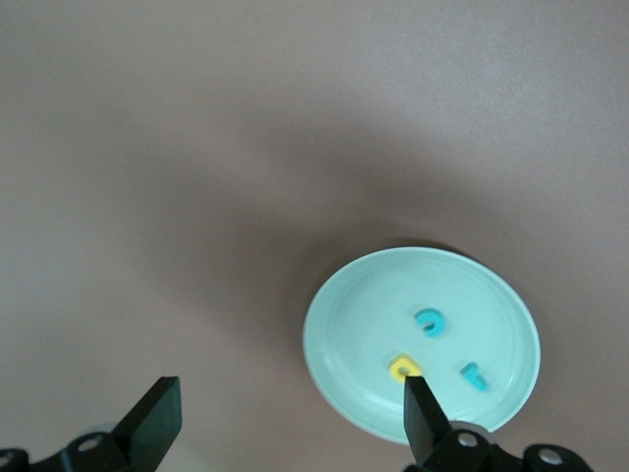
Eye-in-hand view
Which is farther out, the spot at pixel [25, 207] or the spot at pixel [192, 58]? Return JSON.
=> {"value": "spot at pixel [25, 207]"}
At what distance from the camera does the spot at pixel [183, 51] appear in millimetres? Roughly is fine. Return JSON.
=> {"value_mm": 317}
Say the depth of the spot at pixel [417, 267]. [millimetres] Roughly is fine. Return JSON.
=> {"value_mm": 315}
